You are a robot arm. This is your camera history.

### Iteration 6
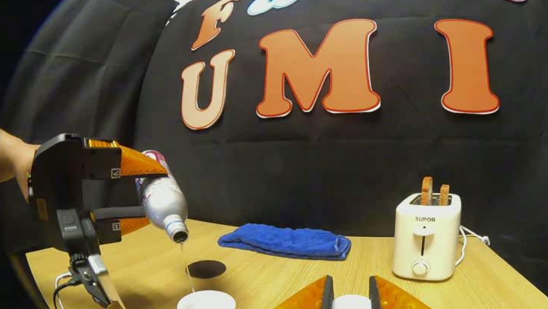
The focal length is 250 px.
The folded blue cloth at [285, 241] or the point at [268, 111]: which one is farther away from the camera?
The point at [268, 111].
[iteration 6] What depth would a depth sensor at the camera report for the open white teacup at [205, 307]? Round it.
24 centimeters.
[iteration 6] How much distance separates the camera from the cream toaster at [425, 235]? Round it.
30 centimeters.

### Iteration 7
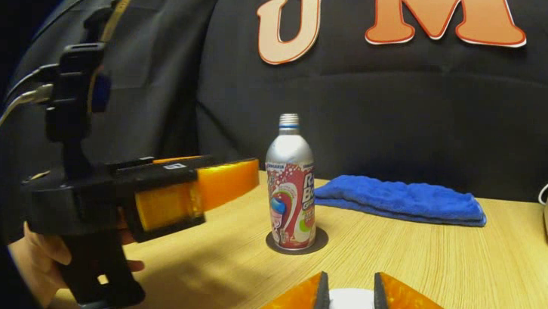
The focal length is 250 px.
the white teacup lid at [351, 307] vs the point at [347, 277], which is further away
The point at [347, 277].
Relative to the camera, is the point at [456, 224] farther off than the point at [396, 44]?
No.
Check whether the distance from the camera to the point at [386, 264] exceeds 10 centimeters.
Yes.
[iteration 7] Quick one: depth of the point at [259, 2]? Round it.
76 centimeters.
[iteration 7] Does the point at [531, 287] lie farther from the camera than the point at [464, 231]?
No.
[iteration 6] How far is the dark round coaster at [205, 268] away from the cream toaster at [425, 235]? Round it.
47 centimeters.
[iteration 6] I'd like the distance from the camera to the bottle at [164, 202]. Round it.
29 centimeters.
